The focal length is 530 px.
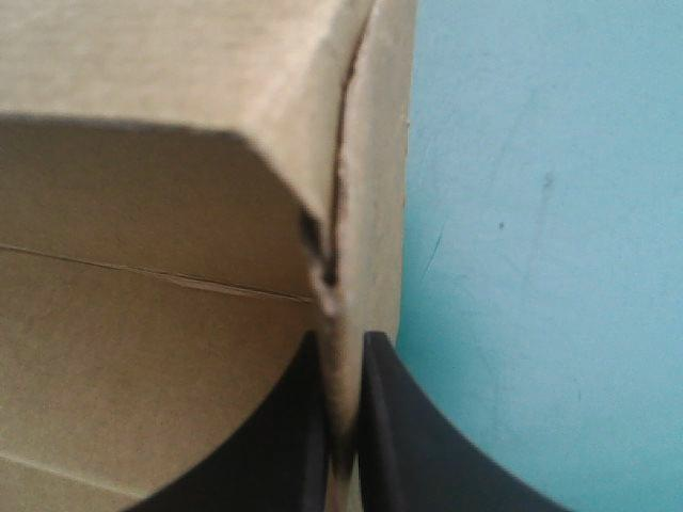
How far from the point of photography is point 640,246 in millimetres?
294

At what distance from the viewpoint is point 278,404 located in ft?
0.28

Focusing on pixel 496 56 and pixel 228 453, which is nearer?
pixel 228 453

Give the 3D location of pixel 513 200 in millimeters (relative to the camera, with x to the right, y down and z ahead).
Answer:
(101, -18, 307)

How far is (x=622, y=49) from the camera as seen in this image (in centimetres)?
30.7

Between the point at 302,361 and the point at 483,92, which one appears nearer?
the point at 302,361

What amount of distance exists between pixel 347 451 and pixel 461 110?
25.9 cm

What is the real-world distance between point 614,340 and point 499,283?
0.218 feet

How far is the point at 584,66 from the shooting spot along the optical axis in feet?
1.02

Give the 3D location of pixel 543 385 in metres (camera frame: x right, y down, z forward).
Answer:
(0.113, 0.085, 0.294)

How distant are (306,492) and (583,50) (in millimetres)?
318

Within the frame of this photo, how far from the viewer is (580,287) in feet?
0.97

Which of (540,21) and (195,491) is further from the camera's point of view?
(540,21)

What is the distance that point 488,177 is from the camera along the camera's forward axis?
0.31 m

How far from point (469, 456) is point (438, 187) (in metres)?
0.25

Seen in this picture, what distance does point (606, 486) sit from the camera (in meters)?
0.28

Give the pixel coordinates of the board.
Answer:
(161, 319)

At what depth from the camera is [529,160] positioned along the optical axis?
1.012 ft
